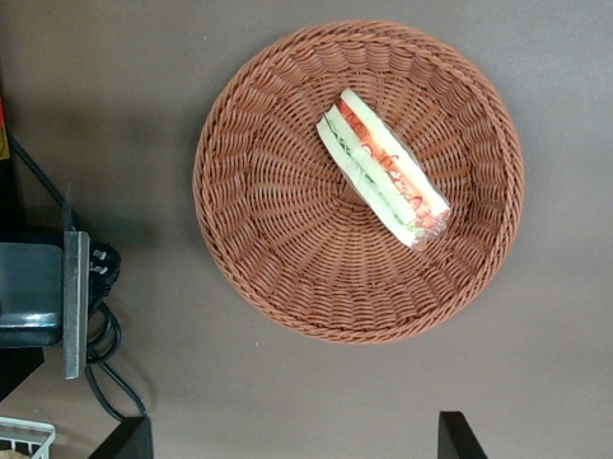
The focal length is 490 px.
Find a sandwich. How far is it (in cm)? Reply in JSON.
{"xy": [383, 168], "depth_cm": 38.9}
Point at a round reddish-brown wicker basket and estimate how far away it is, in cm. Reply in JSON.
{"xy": [257, 246], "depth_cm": 49.4}
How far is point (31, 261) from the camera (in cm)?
44.2
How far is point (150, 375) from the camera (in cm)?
57.1
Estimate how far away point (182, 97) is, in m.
0.464
